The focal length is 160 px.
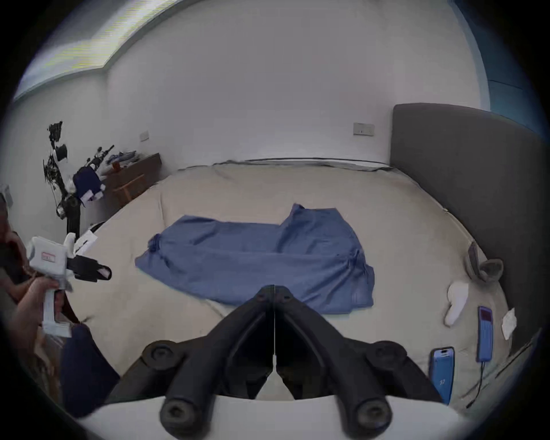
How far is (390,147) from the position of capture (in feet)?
3.409

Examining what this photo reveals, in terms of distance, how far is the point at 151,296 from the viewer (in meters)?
0.321

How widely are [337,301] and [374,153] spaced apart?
129.2 centimetres

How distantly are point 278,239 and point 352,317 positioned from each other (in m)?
0.288

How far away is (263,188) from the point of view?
2.603ft

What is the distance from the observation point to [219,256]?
0.432m

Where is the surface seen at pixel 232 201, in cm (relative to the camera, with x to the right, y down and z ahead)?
(-18.7, -8.2, 70.4)

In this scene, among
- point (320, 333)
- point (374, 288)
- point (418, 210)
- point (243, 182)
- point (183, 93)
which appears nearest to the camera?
point (320, 333)

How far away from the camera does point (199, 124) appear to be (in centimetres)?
121.3

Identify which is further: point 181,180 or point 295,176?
point 181,180

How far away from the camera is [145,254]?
1.465 ft

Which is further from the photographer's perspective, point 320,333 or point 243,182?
point 243,182

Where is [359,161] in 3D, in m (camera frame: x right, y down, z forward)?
(0.691, -0.483, 1.159)

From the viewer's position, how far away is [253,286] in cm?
34.9

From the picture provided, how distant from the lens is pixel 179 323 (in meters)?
0.269

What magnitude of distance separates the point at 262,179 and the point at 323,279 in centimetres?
68.3

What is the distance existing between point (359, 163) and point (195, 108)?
1.486 meters

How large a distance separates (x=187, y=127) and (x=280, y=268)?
1.552 m

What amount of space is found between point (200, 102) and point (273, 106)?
656mm

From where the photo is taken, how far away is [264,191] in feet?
2.487

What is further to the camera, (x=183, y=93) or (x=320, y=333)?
(x=183, y=93)

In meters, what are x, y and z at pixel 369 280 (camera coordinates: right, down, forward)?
(0.222, 0.139, 0.323)

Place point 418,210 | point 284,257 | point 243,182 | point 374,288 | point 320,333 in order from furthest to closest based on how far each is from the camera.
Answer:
1. point 243,182
2. point 418,210
3. point 284,257
4. point 374,288
5. point 320,333
